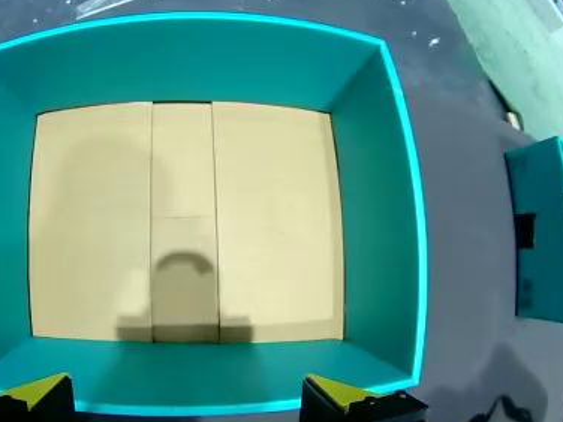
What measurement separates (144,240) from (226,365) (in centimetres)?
15.1

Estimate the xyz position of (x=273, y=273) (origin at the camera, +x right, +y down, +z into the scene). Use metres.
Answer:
(-0.008, 0.065, 0.330)

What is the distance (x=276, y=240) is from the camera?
33.6 centimetres

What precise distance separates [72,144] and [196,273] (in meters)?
0.202

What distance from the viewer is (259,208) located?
1.106 ft

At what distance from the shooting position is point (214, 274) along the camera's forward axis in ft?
1.024

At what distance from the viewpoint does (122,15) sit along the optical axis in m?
0.337

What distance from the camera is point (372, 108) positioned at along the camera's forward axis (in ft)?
0.955

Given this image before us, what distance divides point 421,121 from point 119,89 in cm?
40.7

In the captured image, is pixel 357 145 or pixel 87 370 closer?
pixel 87 370

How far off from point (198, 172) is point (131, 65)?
0.133 m

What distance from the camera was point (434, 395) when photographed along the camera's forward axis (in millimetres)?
381

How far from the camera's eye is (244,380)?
213 mm

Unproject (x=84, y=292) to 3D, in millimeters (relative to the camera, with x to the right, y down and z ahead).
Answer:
(-199, 80, 271)

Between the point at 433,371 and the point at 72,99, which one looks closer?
the point at 72,99

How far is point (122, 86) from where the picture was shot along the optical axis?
0.928ft

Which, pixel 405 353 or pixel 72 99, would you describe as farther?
pixel 72 99
